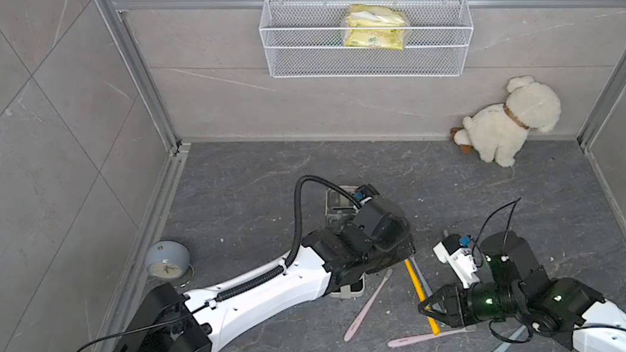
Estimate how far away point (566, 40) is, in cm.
102.8
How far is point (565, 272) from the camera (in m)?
0.974
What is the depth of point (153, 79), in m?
1.108
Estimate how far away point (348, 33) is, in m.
0.895
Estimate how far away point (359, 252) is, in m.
0.630
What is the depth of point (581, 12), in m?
0.976
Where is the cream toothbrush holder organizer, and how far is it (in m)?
(344, 206), 1.080 m
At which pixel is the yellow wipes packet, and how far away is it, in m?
(378, 26), 0.892 m
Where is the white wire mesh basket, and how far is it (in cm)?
(438, 40), 90.7 cm
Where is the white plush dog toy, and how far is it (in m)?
(497, 132), 1.115 m
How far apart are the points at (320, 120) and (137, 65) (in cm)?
47.6
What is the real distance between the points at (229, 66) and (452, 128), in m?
0.624
